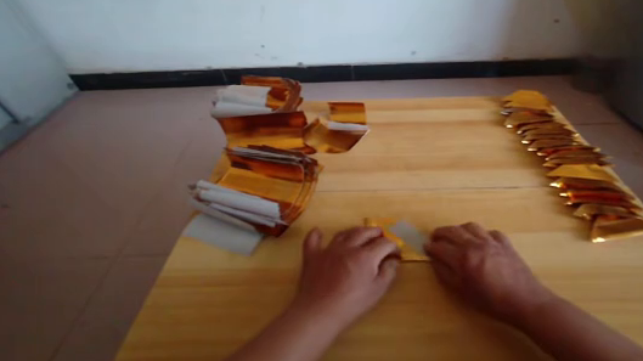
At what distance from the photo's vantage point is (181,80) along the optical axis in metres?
1.813

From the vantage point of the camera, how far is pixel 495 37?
60.92 inches

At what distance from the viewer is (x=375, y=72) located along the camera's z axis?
6.107ft

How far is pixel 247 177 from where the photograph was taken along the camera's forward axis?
571 mm

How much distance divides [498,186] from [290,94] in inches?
15.99

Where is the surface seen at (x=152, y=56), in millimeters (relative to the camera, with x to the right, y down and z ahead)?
(-754, -736, 1674)

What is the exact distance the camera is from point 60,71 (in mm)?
1760

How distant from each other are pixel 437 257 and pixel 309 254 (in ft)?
0.451

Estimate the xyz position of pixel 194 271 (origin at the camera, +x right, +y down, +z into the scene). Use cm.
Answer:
(-13.9, 12.7, 50.3)

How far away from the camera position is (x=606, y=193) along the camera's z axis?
0.501 m

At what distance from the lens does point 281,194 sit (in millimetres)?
553

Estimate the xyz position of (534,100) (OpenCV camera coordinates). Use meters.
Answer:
(0.408, -0.198, 0.666)

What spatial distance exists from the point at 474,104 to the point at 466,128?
4.32 inches

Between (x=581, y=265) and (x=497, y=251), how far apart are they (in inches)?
4.47

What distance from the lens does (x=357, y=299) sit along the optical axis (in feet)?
1.291

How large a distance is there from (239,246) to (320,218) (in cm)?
10.3

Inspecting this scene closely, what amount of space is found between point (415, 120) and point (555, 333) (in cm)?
46.6

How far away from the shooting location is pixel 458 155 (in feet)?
1.939
